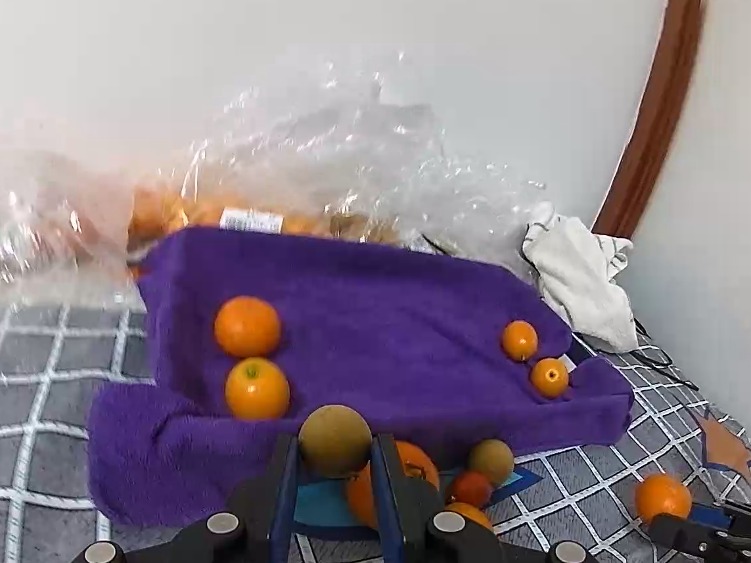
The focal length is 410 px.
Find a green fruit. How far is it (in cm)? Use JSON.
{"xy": [335, 441], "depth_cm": 11.3}
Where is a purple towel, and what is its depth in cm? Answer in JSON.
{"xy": [393, 308], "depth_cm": 33.8}
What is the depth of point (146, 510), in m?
0.142
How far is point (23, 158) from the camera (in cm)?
23.0
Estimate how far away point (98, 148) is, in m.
0.339
